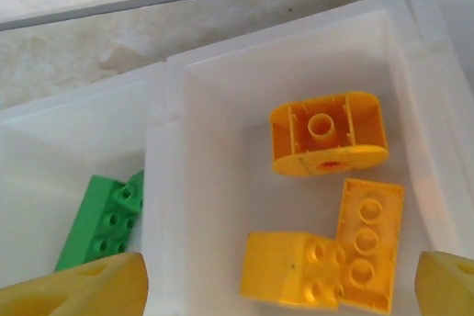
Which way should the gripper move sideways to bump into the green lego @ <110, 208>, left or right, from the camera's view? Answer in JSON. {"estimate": "left"}
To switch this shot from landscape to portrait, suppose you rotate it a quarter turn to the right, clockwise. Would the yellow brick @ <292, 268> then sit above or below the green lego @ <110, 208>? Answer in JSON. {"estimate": "below"}
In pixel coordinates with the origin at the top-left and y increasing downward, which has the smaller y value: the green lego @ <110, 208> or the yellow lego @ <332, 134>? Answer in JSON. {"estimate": "the yellow lego"}
